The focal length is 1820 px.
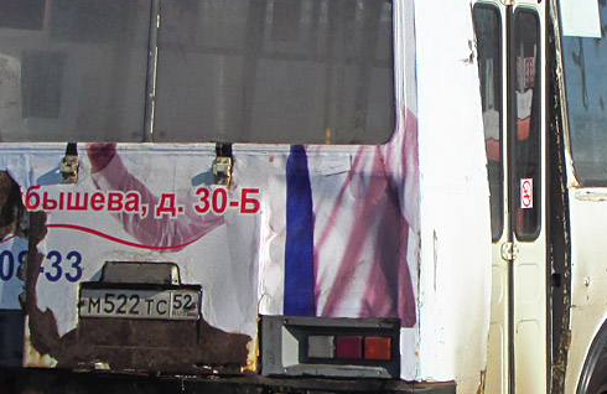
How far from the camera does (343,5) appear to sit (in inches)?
267

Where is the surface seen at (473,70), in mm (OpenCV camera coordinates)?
(643, -480, 6852)

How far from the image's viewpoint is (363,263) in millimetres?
6554

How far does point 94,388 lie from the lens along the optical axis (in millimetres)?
6897

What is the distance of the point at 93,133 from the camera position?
23.5ft

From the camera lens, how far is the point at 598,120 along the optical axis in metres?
7.71

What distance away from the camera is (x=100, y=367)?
694 centimetres

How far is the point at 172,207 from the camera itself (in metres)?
6.88

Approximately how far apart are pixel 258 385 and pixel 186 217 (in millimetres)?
702

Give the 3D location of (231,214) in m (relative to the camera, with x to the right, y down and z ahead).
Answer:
(-0.27, 0.07, 6.78)

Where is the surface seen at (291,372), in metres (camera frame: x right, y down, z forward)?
(-0.04, 0.63, 6.63)

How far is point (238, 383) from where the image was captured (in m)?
6.65

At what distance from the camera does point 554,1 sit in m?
7.44

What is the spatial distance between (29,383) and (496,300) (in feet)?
5.91

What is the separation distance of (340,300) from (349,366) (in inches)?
9.4

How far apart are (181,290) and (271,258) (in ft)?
1.27

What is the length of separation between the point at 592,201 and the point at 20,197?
7.59 ft

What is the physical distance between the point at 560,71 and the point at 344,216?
134cm
